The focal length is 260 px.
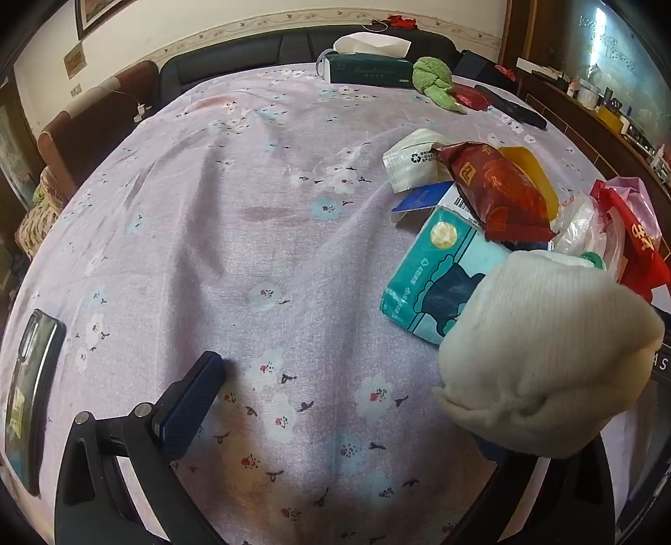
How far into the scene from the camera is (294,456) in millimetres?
88

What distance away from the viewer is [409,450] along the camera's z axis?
9.0 cm

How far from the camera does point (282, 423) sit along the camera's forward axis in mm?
95

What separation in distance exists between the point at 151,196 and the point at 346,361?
224 mm

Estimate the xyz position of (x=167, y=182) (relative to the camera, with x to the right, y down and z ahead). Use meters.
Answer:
(-0.160, -0.093, 0.197)

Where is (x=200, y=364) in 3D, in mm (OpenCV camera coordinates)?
(-56, 36, 94)

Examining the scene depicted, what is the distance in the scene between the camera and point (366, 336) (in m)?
0.12

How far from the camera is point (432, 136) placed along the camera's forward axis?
0.484 feet

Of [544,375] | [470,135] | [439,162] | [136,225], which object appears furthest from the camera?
[470,135]

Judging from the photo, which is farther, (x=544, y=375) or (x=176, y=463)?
(x=176, y=463)

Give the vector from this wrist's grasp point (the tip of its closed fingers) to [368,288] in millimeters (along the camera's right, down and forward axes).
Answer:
(18, -30, 4)

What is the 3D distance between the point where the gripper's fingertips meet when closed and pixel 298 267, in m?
0.05

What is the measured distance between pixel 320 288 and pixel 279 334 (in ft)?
0.10

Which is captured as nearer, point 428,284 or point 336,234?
point 428,284

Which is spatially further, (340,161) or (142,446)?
(340,161)

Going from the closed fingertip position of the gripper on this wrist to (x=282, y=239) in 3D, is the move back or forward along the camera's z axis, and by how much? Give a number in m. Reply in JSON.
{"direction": "forward", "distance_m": 0.023}

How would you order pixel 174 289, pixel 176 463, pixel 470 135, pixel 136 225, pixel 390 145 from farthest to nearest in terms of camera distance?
1. pixel 470 135
2. pixel 390 145
3. pixel 136 225
4. pixel 174 289
5. pixel 176 463

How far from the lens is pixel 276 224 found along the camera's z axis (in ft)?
0.53

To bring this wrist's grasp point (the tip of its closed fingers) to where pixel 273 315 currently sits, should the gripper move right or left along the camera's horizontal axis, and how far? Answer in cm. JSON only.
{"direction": "left", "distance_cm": 3.0}

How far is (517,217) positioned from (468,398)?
7.6 cm

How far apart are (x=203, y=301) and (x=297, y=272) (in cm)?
5.5

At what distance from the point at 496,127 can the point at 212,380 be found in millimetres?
428

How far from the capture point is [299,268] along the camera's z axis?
0.465ft

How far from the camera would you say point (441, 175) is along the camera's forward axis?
152mm

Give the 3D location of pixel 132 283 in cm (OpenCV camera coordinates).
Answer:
(-13.8, 0.3, 13.8)

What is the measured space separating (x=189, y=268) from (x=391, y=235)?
0.12 meters

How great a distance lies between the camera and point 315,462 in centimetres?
8.6
